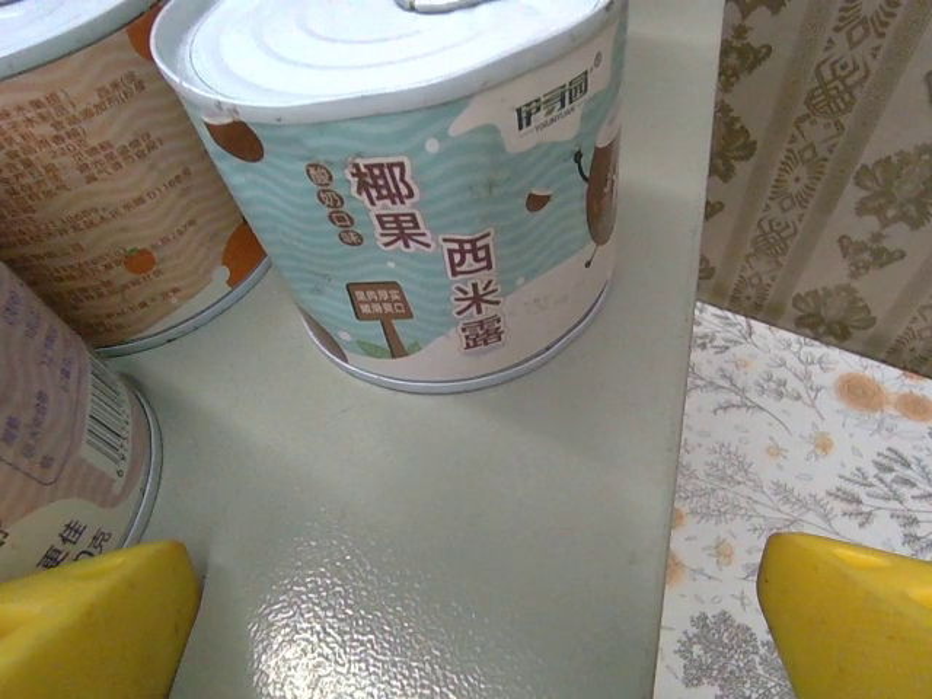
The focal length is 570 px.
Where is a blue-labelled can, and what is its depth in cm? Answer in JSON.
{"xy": [423, 219], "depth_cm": 8.1}
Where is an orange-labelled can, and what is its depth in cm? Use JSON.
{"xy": [102, 190], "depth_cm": 10.3}
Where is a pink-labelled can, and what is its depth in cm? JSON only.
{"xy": [58, 437], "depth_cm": 8.8}
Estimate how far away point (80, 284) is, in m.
0.113
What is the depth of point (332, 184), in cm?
7.7
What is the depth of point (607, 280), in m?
0.123
